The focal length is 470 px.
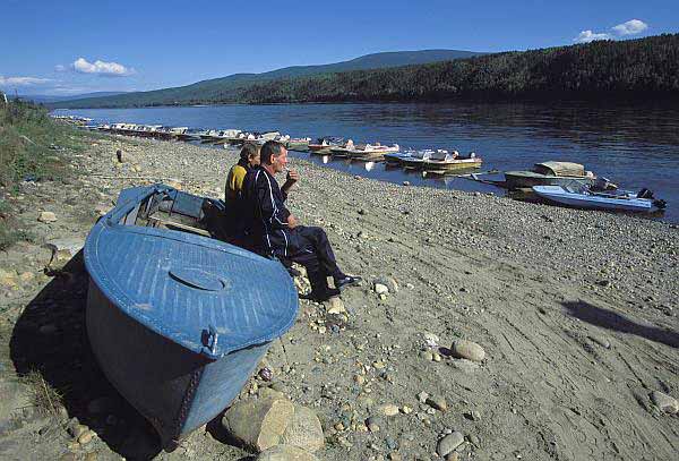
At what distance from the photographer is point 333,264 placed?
6.11 metres

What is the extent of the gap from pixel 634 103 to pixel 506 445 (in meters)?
74.5

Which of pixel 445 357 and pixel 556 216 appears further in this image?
pixel 556 216

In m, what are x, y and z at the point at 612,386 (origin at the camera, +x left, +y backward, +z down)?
(-3.24, -5.61, 1.85)

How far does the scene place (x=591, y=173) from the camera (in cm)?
2216

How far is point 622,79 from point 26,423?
3228 inches

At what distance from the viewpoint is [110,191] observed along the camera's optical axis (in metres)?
10.4

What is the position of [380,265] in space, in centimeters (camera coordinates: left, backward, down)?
(-74, -847, 63)

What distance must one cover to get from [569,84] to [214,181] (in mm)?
78314

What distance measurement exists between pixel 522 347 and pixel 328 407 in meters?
3.09

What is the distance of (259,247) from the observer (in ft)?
19.1

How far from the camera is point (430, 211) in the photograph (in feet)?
48.9

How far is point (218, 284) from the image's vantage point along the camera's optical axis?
419 cm

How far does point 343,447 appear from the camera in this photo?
406cm

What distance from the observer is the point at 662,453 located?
4.57 m

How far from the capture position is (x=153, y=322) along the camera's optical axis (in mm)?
3242

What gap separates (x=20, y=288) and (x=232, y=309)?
326 cm

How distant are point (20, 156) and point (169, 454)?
10.3m

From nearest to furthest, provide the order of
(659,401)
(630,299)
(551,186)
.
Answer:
(659,401), (630,299), (551,186)

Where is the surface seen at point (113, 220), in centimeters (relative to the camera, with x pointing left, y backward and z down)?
(232, -487, -10)

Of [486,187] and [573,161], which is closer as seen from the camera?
[486,187]

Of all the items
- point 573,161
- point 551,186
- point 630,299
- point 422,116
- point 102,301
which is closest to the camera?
point 102,301

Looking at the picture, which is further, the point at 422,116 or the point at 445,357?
the point at 422,116
